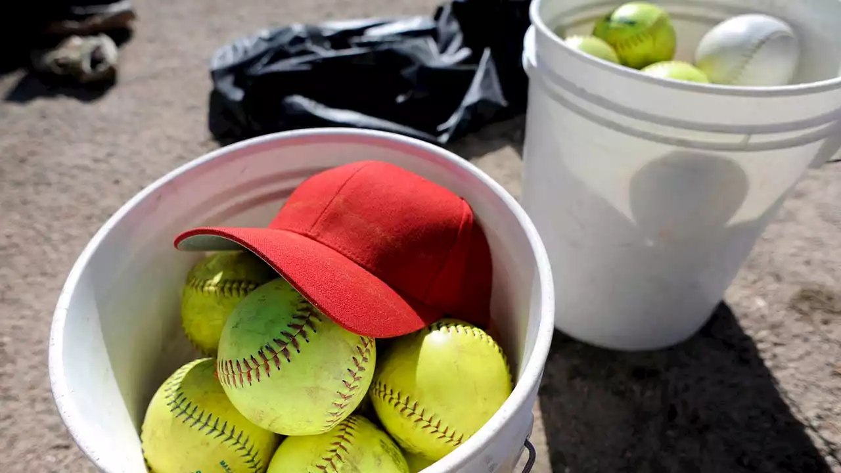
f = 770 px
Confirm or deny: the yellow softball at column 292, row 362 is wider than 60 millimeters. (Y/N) Y.
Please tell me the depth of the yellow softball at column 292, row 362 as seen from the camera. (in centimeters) Approx. 45.2 centimeters.
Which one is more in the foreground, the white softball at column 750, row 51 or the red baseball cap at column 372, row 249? The red baseball cap.
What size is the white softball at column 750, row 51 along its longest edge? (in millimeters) Approx. 85 millimeters.
